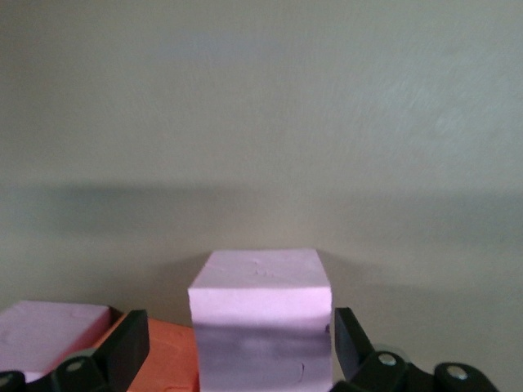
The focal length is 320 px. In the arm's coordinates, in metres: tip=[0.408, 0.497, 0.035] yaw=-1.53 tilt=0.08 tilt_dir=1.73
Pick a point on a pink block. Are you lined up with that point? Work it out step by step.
Pink block: at (262, 302)
Spot straight below the gripper: (242, 312)
Offset right in the picture ≈ 0.012 m
Offset up in the picture ≈ 0.017 m
Picture right, in the arm's axes = (cos(yaw), sin(yaw)) = (cos(-1.53), sin(-1.53)) = (0.041, -0.999)
Picture up, in the arm's axes = (-sin(yaw), cos(yaw)) = (0.999, 0.041)
Move = offset right · picture right + offset up · picture up = 0.012 · (0.041, -0.999) + 0.017 · (0.999, 0.041) = (0.017, -0.011) m
Target = tip + move = (0.408, 0.497) + (0.017, -0.011) = (0.425, 0.486) m
Length of the move = √(0.017² + (-0.011)²) = 0.02025 m
Lined up (within 0.02 m)? 0.02025 ≥ 0.02, so no
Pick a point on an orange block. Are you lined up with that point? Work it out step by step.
Orange block: at (169, 367)
Spot straight below the gripper: (242, 312)
Offset right in the picture ≈ -0.039 m
Offset up in the picture ≈ -0.030 m
Picture right, in the arm's axes = (cos(yaw), sin(yaw)) = (cos(-1.53), sin(-1.53)) = (0.041, -0.999)
Picture up, in the arm's axes = (-sin(yaw), cos(yaw)) = (0.999, 0.041)
Move = offset right · picture right + offset up · picture up = -0.039 · (0.041, -0.999) + (-0.030) · (0.999, 0.041) = (-0.032, 0.038) m
Target = tip + move = (0.408, 0.497) + (-0.032, 0.038) = (0.376, 0.535) m
Length of the move = √((-0.032)² + 0.038²) = 0.050 m
Lined up (within 0.02 m)? 0.050 ≥ 0.02, so no
